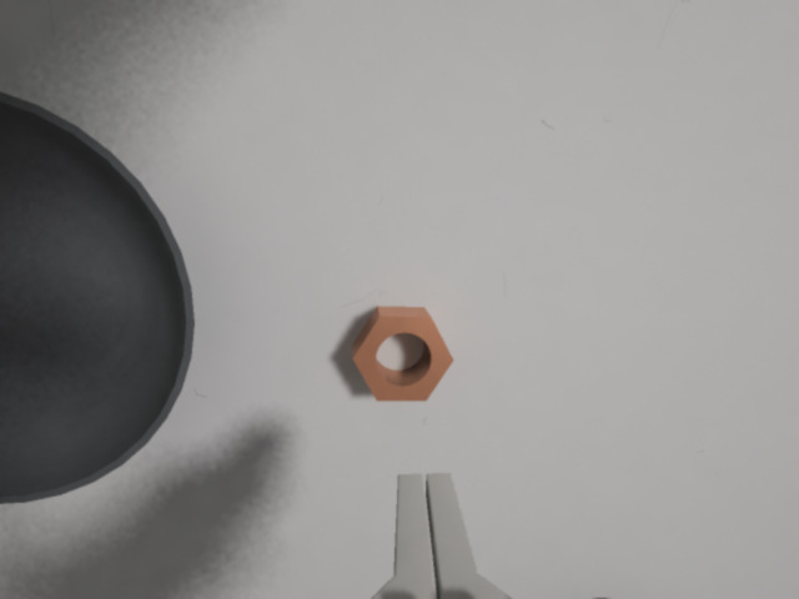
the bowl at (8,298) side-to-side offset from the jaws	17.0 centimeters to the left
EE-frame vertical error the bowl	1.3 centimeters up
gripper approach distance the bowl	9.7 centimeters
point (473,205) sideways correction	3.2 centimeters to the right
